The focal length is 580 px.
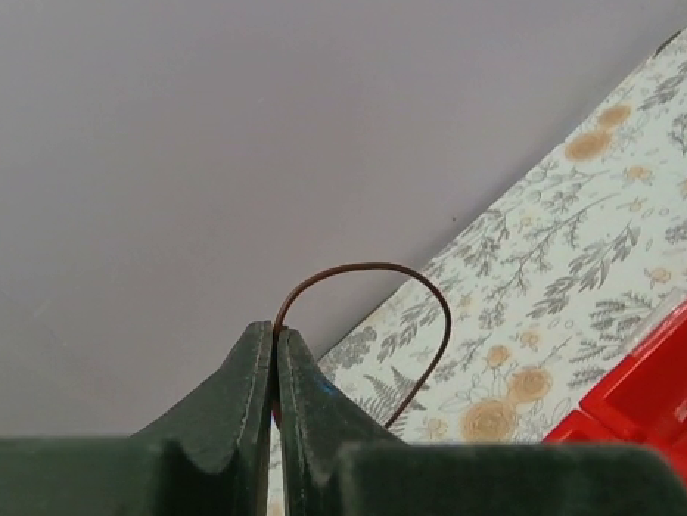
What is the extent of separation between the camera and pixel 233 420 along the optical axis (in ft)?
0.27

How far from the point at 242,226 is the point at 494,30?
0.28 m

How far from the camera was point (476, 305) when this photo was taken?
0.51 m

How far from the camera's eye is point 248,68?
440 mm

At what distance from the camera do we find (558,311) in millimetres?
460

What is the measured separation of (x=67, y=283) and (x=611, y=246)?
0.43 m

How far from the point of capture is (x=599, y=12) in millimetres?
570

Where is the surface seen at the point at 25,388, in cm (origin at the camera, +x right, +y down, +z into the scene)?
(-26.4, 10.9, 45.3)

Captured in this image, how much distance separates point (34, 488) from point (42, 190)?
43.0cm

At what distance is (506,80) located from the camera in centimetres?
55.2

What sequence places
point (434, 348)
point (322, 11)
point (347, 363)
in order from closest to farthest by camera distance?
1. point (322, 11)
2. point (434, 348)
3. point (347, 363)

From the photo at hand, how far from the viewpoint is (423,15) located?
0.49 m

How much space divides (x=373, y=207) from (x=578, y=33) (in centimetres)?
25.5

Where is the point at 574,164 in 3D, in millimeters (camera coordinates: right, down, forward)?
(212, -86, 561)

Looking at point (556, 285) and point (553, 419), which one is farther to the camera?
point (556, 285)

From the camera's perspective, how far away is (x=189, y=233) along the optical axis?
1.536 ft

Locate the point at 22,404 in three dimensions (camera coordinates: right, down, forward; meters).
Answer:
(-0.269, 0.124, 0.457)

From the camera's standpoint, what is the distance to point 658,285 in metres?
0.43

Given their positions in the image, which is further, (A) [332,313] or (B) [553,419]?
(A) [332,313]

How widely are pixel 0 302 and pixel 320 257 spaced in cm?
27.1

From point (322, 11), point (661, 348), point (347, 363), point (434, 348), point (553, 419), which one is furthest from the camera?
point (347, 363)

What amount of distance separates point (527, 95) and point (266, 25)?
0.878 feet
